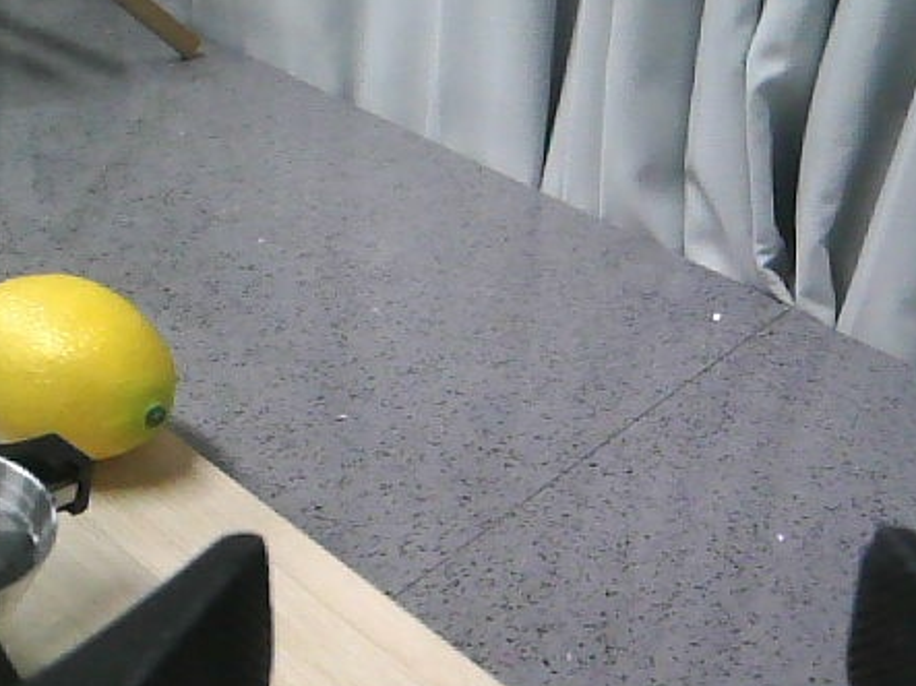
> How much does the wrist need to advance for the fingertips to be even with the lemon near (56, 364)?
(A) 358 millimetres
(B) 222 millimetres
B
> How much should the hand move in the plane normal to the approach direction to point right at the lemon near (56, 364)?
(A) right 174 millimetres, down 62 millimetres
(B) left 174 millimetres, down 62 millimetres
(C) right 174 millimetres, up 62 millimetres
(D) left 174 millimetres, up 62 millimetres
B
